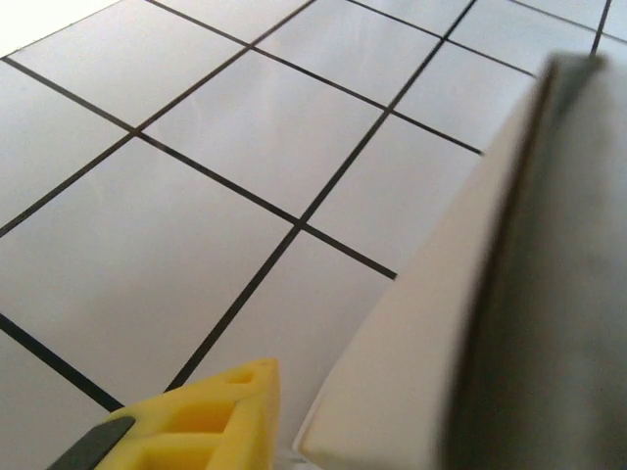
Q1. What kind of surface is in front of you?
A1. A glossy tiled surface

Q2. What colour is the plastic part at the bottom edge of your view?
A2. The plastic part at the bottom edge is yellow.

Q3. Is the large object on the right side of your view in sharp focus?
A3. No, it's blurry

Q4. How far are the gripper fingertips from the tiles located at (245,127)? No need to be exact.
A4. 6 inches

